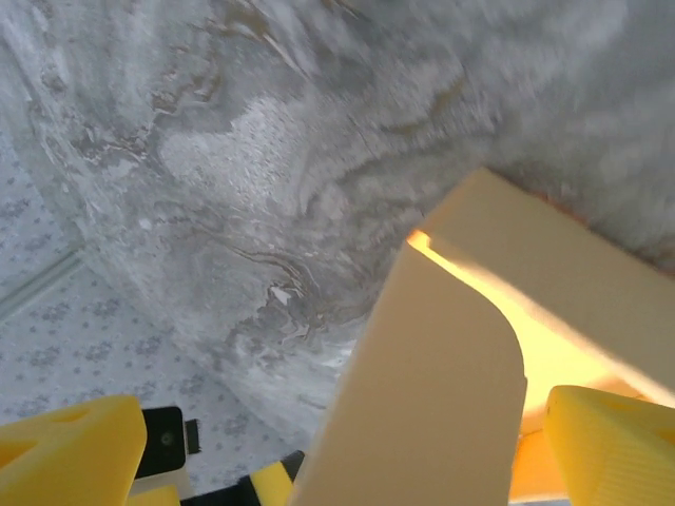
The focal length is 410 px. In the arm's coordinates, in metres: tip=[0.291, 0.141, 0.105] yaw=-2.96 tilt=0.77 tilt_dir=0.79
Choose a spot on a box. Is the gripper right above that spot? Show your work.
Box: pixel (443, 381)
Where the gripper would land: (343, 409)
Error right in the image ~ 0.015 m
Error up in the image ~ 0.004 m
Image right, in the arm's axes = (cos(yaw), sin(yaw)) = (cos(-2.96), sin(-2.96)) = (-0.984, -0.181)
Image up, in the arm's axes = (-sin(yaw), cos(yaw)) = (0.181, -0.984)
Move = error right * image right + error up * image up = 0.015 * (-0.984, -0.181) + 0.004 * (0.181, -0.984) = (-0.014, -0.007) m
Goal = tip + move = (0.291, 0.141) + (-0.014, -0.007) = (0.277, 0.134) m
Length of the move = sqrt((-0.014)**2 + (-0.007)**2) = 0.016 m
Lined up (within 0.02 m)? 0.016 < 0.02, so yes
